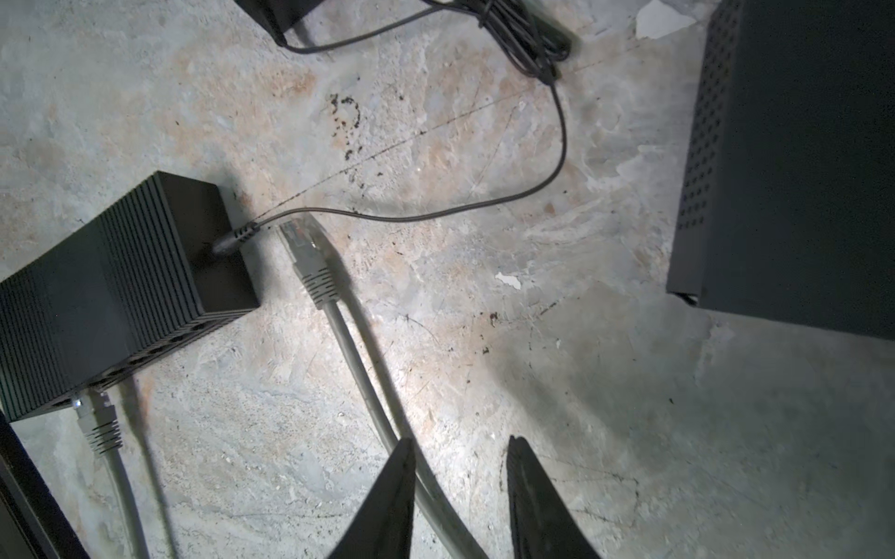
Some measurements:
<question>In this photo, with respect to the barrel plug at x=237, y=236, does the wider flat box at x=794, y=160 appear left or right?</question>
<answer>Right.</answer>
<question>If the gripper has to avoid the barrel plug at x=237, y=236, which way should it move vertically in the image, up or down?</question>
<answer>Down.</answer>
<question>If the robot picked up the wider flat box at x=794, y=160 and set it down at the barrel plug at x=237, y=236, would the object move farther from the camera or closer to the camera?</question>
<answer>Farther.</answer>
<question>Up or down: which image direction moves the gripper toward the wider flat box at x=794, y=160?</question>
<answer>Up.</answer>
